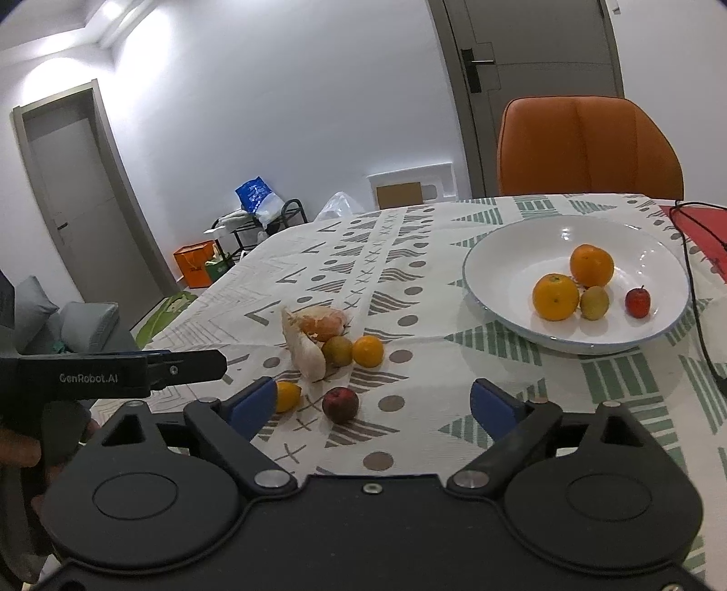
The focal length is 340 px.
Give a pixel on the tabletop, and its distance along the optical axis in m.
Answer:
(409,291), 0.345 m

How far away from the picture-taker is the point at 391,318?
31.6 centimetres

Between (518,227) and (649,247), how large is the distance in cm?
14.4

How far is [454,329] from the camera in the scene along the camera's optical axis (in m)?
0.278

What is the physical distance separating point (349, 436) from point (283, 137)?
1.946m

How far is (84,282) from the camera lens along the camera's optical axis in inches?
70.87

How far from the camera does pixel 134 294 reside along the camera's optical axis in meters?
2.261

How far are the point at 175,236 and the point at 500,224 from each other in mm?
2776

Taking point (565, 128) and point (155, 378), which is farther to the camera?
point (565, 128)

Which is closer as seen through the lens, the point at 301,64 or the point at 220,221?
the point at 301,64

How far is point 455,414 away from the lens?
0.210 meters

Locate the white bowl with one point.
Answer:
(500, 273)

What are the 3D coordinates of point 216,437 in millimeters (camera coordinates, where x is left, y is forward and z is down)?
(36, 68, 32)

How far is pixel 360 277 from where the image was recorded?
392 millimetres

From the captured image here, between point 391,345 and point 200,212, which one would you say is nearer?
point 391,345

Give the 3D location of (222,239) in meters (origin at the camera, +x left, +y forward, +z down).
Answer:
(1.009, 2.095, -0.409)

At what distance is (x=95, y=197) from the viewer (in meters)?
1.868

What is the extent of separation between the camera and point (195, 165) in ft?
6.660

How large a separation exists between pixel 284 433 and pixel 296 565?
209mm
